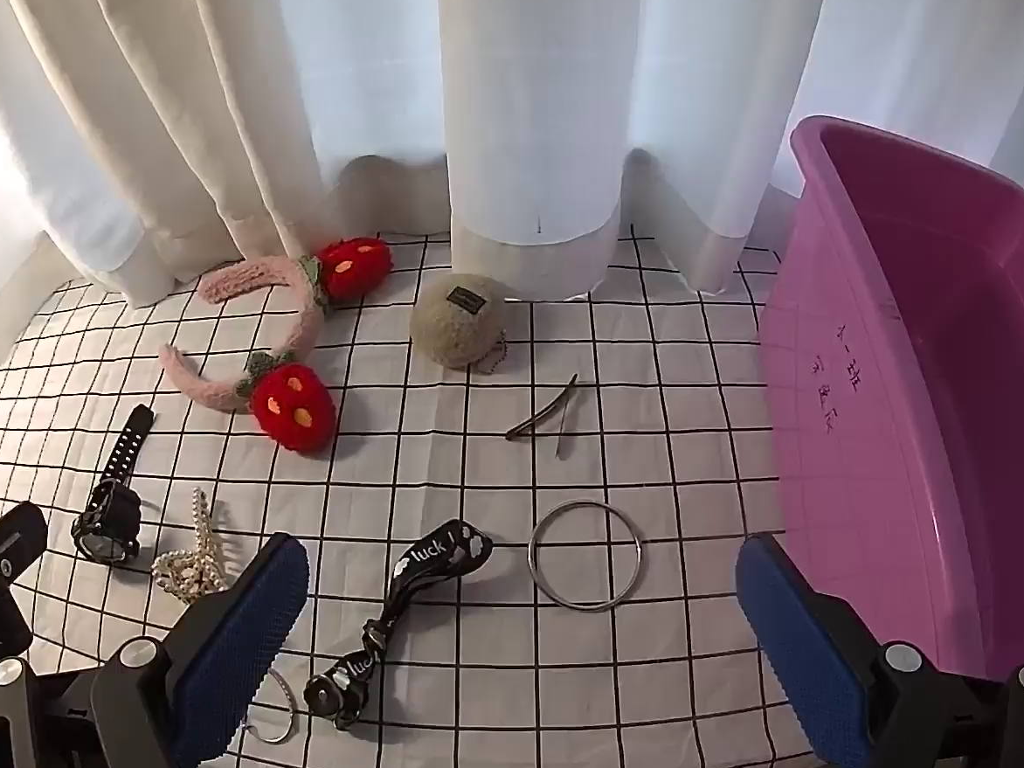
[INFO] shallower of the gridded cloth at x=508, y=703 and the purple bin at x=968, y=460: gridded cloth
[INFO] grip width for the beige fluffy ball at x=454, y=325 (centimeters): 6.7
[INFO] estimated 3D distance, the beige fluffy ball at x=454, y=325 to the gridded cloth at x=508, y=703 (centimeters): 25.2
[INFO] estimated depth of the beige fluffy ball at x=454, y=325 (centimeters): 37.4
